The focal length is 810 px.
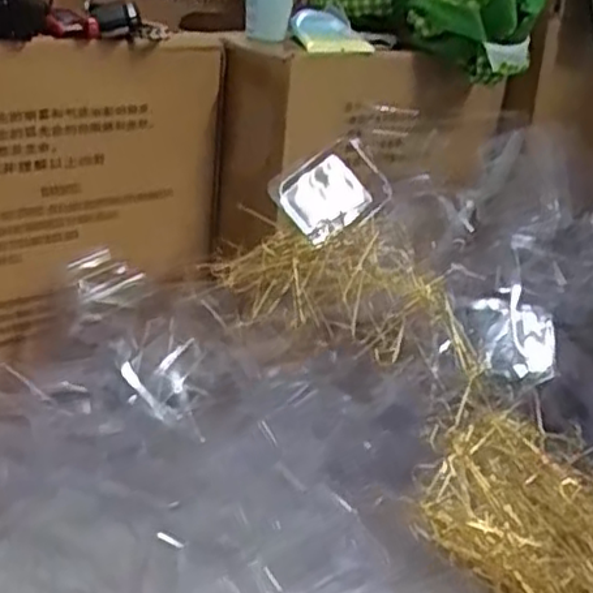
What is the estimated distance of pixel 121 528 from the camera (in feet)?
1.648

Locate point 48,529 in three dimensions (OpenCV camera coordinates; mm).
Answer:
(-149, 140, 488)

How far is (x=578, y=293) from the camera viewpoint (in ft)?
2.108

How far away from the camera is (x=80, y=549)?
1.585 ft

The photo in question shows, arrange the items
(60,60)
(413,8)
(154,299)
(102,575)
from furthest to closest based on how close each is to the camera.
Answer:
1. (413,8)
2. (154,299)
3. (60,60)
4. (102,575)

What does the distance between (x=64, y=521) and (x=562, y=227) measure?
42.3 cm

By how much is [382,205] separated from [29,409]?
0.961 ft

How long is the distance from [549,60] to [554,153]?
14.5 centimetres

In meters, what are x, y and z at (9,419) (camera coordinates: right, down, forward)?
(-0.192, 0.082, 0.541)

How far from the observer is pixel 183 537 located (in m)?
0.492

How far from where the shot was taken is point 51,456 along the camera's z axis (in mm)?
532

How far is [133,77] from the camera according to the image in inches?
23.05

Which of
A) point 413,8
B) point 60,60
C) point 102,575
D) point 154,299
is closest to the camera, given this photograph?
point 102,575

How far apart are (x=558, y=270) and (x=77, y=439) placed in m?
0.382

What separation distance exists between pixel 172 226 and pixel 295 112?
0.444ft

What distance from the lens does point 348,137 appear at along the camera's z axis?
0.653 metres

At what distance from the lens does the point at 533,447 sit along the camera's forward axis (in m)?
0.485

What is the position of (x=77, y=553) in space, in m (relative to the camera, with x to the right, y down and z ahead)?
(-0.129, 0.151, 0.480)

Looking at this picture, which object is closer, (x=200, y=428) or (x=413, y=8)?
(x=200, y=428)

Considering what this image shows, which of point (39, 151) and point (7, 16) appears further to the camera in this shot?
point (39, 151)

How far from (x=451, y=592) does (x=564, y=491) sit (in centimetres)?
8.6

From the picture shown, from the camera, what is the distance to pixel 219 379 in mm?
579

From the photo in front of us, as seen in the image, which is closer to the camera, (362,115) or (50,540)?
(50,540)
